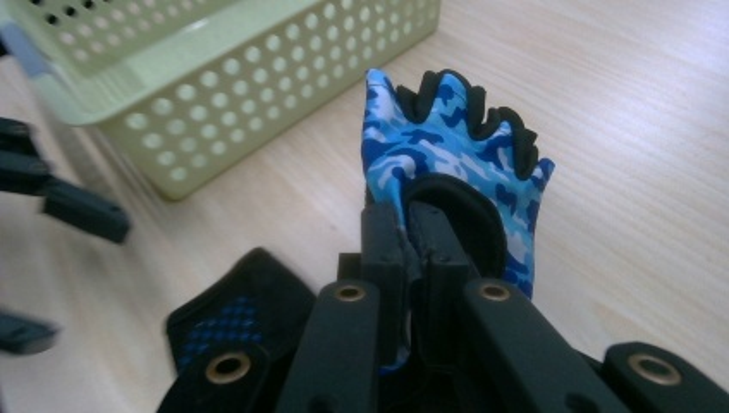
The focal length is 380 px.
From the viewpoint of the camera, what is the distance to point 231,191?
25.4 centimetres

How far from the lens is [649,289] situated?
7.59 inches

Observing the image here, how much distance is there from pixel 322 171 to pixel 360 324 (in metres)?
0.201

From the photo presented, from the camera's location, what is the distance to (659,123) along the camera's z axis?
0.824ft

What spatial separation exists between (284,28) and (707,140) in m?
0.277

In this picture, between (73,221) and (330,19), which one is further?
(330,19)

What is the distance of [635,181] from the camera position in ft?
0.750

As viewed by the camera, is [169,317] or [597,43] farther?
[597,43]

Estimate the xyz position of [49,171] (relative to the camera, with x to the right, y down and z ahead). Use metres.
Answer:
(-0.148, -0.016, 0.174)

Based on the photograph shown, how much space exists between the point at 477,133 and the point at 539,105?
0.514ft

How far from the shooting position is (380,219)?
0.304 ft

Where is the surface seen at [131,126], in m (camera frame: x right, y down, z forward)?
(-0.122, -0.042, 0.195)

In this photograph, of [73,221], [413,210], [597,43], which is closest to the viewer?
[413,210]

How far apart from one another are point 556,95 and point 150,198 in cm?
29.9

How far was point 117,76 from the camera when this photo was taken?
33.5 cm

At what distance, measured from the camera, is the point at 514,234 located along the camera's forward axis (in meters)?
0.129

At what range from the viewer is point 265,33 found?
0.215 m

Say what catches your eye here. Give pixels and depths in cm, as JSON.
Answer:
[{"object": "blue camouflage fingerless glove", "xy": [447, 150], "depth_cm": 12.7}]
